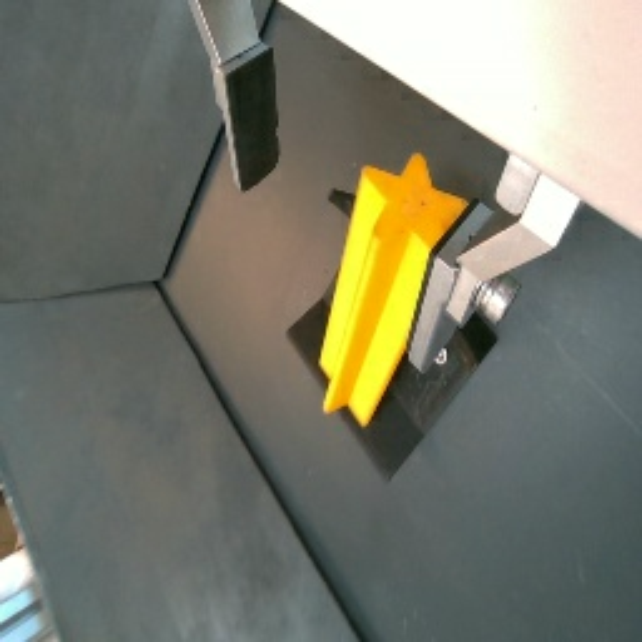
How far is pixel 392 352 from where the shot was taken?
22.7cm

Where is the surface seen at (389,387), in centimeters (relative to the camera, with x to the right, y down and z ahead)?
(6.1, 4.0, 31.3)

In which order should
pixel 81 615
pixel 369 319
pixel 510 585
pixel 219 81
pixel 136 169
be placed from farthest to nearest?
pixel 136 169 > pixel 81 615 > pixel 510 585 > pixel 369 319 > pixel 219 81

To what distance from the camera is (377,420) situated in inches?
11.89

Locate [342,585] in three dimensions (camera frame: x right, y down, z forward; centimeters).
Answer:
(2.6, 18.4, 36.0)

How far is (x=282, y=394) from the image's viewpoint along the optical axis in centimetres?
38.0

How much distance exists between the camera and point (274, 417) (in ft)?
1.273

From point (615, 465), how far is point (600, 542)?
4.0 cm

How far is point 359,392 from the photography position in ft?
0.913

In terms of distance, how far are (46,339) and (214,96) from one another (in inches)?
11.11

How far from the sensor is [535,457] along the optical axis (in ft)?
0.873

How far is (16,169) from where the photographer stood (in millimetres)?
395

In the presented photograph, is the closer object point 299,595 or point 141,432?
point 299,595

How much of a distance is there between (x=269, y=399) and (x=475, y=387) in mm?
194

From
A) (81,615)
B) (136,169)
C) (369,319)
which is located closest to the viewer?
(369,319)

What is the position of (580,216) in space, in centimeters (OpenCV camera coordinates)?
(16.7, -4.9, 24.2)

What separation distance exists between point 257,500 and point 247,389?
0.082 meters

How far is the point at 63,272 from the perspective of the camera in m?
0.444

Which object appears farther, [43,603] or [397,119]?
[43,603]

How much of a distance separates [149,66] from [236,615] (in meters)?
0.385

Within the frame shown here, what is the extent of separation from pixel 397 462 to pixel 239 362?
187 mm

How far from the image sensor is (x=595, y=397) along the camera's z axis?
245mm
